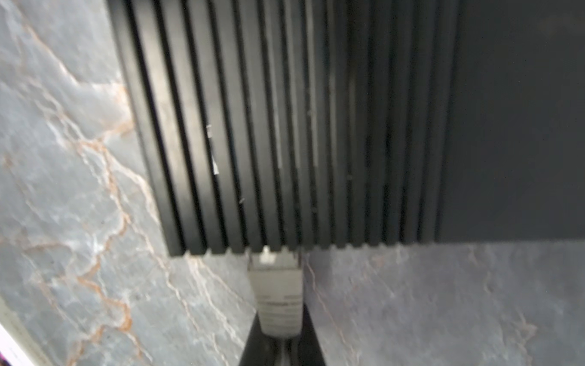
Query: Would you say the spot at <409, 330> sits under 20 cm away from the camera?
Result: Yes
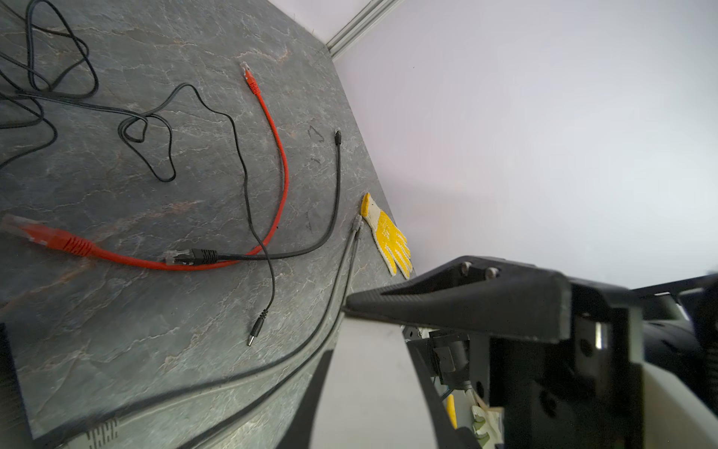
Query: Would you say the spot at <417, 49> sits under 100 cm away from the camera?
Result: Yes
